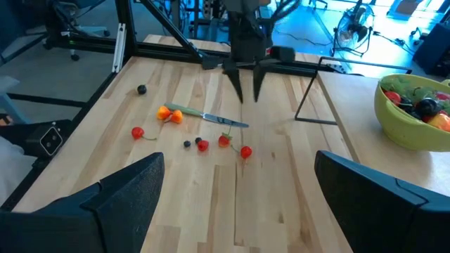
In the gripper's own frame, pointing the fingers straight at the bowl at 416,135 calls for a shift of 24.5cm right and 6.2cm down.
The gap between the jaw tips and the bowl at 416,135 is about 31.1cm.
